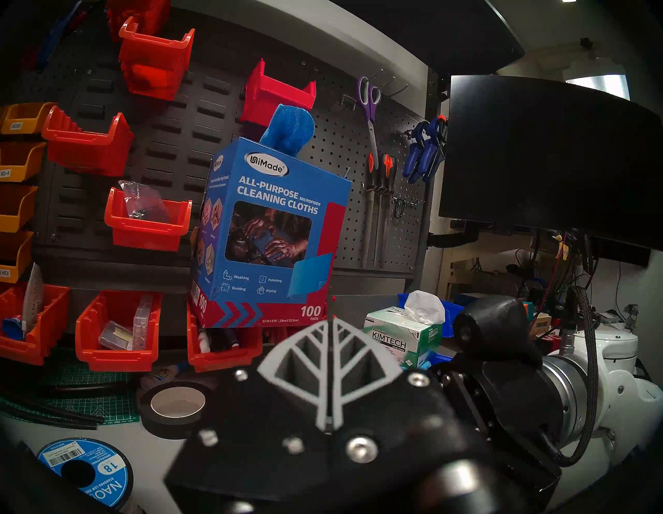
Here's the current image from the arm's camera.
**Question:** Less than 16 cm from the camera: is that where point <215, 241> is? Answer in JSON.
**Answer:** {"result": false}

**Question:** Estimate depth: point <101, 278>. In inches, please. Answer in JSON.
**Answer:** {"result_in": 15.6}

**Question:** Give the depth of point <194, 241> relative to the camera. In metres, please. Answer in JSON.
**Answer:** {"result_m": 0.399}

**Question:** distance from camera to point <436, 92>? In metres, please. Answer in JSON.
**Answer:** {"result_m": 0.797}

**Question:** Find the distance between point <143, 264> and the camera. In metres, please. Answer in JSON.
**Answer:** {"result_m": 0.427}

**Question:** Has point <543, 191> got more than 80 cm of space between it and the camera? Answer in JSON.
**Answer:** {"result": false}

